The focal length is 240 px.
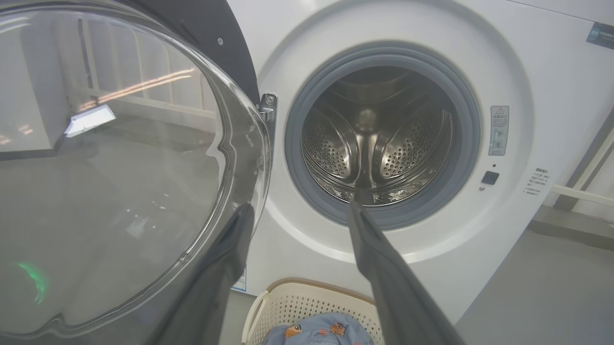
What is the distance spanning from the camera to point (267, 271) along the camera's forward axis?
1.759 ft

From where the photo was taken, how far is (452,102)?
0.34 m

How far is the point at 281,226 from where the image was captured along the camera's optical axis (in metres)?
0.48

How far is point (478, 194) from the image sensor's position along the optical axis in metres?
0.39

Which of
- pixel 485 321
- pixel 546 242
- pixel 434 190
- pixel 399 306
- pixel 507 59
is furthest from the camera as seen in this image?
pixel 546 242

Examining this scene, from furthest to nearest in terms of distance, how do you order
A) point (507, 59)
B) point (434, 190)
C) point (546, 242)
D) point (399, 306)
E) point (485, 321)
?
1. point (546, 242)
2. point (485, 321)
3. point (434, 190)
4. point (507, 59)
5. point (399, 306)

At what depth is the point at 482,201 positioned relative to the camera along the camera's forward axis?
1.300 ft

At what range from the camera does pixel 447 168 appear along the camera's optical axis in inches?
15.85

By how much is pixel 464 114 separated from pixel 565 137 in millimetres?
143

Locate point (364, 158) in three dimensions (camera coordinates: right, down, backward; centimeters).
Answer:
(17.7, -2.4, -70.7)

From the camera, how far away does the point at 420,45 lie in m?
0.32

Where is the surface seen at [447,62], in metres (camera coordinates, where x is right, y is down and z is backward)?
(0.199, -0.147, -0.325)

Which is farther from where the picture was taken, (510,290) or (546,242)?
(546,242)

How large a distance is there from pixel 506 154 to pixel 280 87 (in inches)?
14.51

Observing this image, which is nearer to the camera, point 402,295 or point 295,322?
point 402,295

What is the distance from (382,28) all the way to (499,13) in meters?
0.14

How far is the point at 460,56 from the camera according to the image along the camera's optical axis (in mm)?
319

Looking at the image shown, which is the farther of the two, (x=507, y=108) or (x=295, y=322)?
(x=295, y=322)

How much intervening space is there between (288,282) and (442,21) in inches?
21.07

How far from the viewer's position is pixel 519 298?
2.362 feet

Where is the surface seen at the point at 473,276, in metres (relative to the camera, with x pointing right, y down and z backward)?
(0.321, 0.207, -0.440)

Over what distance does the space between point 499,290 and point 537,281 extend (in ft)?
0.71

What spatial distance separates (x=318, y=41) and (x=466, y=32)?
0.20m
